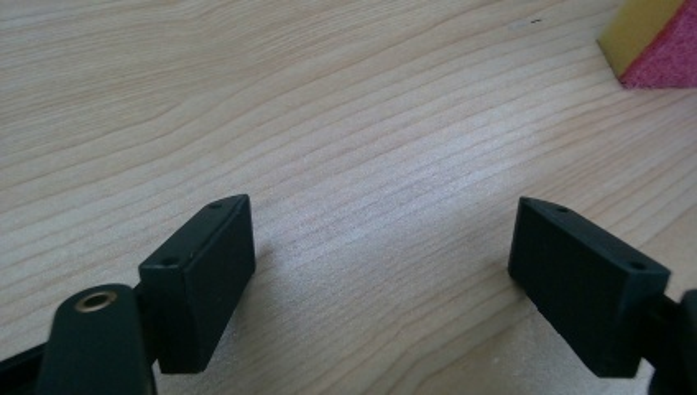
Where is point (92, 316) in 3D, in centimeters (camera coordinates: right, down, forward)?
(-4.1, 1.9, 5.6)

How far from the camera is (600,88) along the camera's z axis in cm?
13.9

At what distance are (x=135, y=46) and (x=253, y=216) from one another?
9.9 centimetres

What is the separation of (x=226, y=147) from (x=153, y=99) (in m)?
0.038

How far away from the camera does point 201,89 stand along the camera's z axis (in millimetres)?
137

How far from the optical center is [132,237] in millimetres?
108

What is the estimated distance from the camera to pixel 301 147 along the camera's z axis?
0.409 ft

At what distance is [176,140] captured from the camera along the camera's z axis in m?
0.126

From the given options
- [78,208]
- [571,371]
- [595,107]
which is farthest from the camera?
[595,107]

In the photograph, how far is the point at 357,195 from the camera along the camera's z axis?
0.116 m

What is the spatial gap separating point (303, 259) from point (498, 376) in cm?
6.0

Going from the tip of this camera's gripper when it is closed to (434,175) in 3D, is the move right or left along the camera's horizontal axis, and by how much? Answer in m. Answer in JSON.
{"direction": "right", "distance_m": 0.019}

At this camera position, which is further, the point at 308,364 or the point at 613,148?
the point at 613,148

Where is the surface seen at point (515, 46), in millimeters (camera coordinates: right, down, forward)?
(71, -64, 151)

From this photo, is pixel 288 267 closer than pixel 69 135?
Yes

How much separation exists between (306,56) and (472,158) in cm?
7.8

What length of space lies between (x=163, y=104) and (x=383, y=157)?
3.35 inches

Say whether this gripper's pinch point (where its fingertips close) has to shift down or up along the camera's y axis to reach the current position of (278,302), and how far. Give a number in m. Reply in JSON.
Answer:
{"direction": "down", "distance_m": 0.022}

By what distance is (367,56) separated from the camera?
0.481 feet

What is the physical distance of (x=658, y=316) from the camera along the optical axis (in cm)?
5.9

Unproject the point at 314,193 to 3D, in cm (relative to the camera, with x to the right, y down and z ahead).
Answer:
(-1.1, -0.1, 11.6)

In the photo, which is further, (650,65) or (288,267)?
(650,65)

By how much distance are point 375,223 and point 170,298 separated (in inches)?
2.52

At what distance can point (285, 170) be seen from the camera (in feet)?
0.394

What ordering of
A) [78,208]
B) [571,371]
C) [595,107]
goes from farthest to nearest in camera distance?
[595,107] > [78,208] > [571,371]

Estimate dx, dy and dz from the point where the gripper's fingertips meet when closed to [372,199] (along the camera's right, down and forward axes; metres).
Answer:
(-0.002, -0.007, 0.001)

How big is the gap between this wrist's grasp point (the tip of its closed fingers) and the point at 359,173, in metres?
0.018
